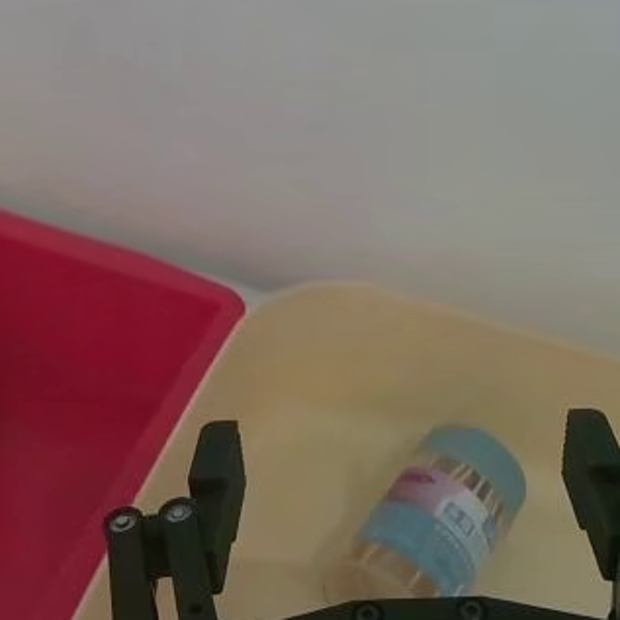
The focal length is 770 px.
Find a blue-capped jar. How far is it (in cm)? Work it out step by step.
Position in the image: (433, 509)
Edges: (380, 496), (485, 562)
Size in the image = √((485 − 380)² + (562 − 496)²) = 124 px
Physical size ≈ 4.7 cm
Depth = focal length × physical size ÷ size in the image = 770 × 4.7 ÷ 124 = 29.2 cm
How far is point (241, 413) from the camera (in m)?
0.33
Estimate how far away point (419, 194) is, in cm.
39.5
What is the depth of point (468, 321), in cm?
33.4
